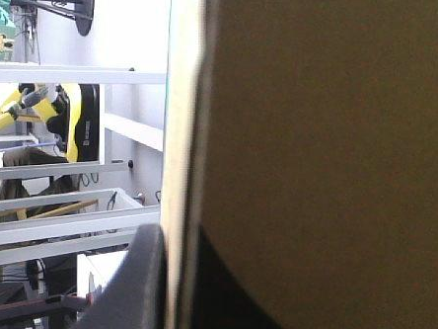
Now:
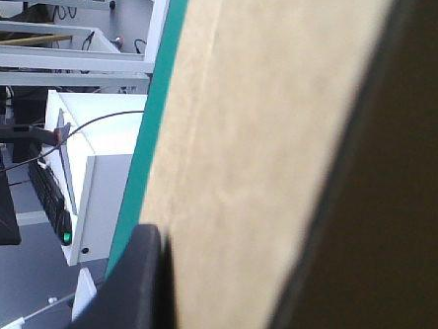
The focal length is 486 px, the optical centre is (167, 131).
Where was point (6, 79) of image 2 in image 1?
[37, 252]
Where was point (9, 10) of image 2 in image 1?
[37, 186]
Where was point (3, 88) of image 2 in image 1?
[34, 262]
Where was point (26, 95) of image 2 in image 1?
[57, 265]
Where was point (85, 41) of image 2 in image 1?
[109, 201]
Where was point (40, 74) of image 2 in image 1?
[70, 241]
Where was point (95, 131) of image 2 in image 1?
hidden
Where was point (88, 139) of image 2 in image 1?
hidden
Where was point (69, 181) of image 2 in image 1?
out of view
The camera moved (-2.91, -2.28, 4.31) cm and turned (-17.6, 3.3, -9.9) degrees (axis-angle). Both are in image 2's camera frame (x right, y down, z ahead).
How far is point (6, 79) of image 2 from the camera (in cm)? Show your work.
Match in image 1: (37, 252)
Lens distortion: small
Without the rotation = (37, 252) rotated by (17.6, -3.3, 9.9) degrees = (3, 75)
Parallax in y = 75 − 79 = -4 px, too small to triangulate
Depth by eye ≈ 193.4 cm
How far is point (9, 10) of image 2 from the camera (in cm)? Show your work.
Match in image 1: (37, 186)
Lens distortion: small
Without the rotation = (37, 186) rotated by (17.6, -3.3, 9.9) degrees = (9, 9)
Parallax in y = 9 − 10 = -1 px, too small to triangulate
Depth by eye ≈ 349.4 cm
